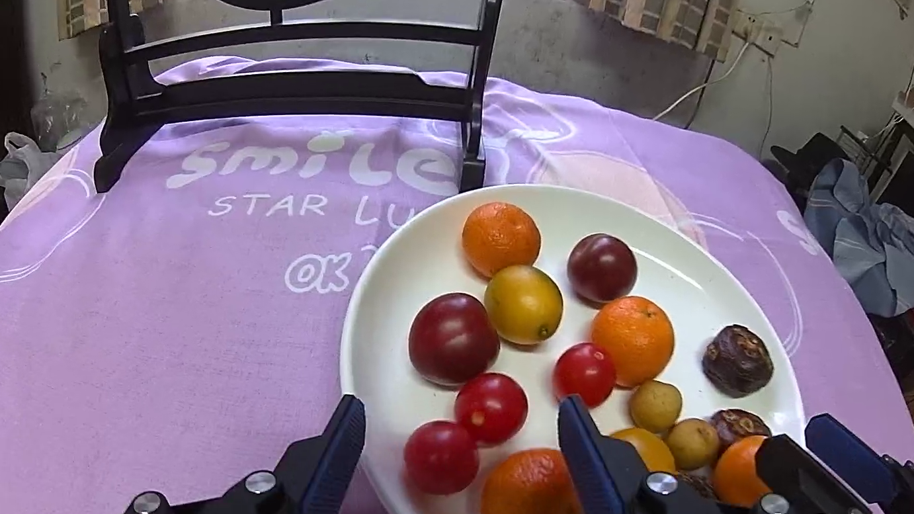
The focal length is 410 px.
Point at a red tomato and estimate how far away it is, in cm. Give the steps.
Position in the image: (439, 458)
Endpoints: (403, 458), (479, 458)
Size in pixels = 479 - 403 = 76 px
Real size ~ 2.7 cm
Depth = focal length * real size / size in pixels = 410 * 2.7 / 76 = 14.6 cm
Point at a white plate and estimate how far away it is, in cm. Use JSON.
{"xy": [677, 264], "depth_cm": 25.0}
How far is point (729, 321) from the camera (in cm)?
22.6
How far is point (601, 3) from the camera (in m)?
0.62
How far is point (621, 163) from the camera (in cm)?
34.1
